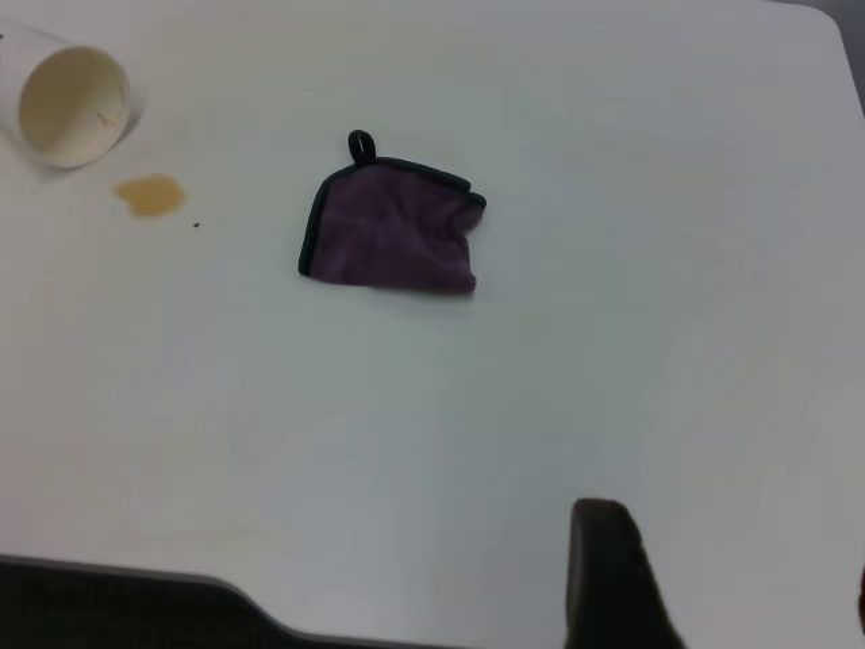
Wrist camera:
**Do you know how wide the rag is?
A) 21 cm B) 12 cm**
B) 12 cm

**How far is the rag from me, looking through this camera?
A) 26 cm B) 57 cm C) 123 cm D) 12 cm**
B) 57 cm

